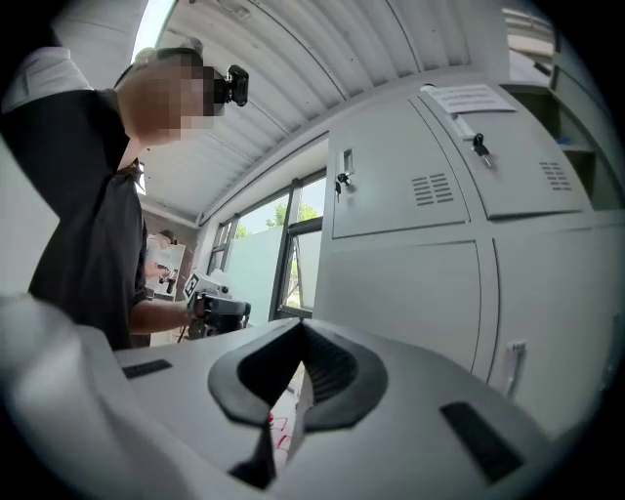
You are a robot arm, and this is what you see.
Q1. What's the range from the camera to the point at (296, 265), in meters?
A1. 1.52 meters

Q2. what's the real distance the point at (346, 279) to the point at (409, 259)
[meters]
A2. 0.12 meters

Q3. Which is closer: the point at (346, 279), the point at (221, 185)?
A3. the point at (346, 279)

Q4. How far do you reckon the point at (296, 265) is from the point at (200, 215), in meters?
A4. 3.44 meters

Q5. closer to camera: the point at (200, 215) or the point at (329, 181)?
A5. the point at (329, 181)

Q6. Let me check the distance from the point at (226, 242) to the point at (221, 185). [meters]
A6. 1.11 meters

